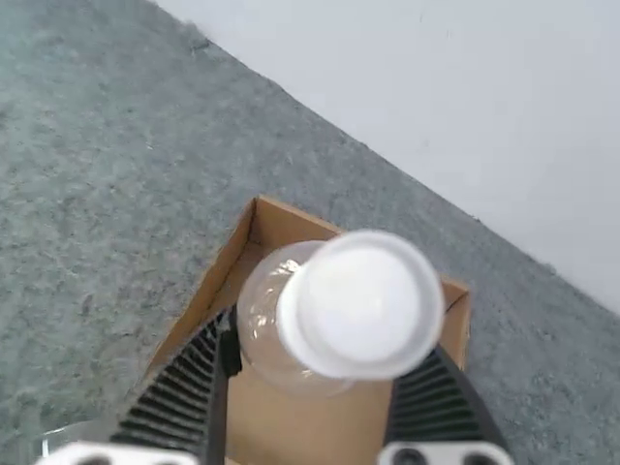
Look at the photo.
Which is farther away in this picture, the open box located at (204, 294) or point (331, 189)?
point (331, 189)
Depth reading at point (50, 310)? No need to be exact. Write numbers in words.
twenty-eight centimetres
Find the distance between point (393, 118) and the camera. No need to be exact. Write numbers in words.
forty-two centimetres
Say how far the open box located at (204, 294) is from point (393, 118). No need to be exact. Write numbers in words.
twenty-five centimetres
What's the camera's distance to point (66, 280)? No need to be exact. Write numbers in words.
twenty-nine centimetres
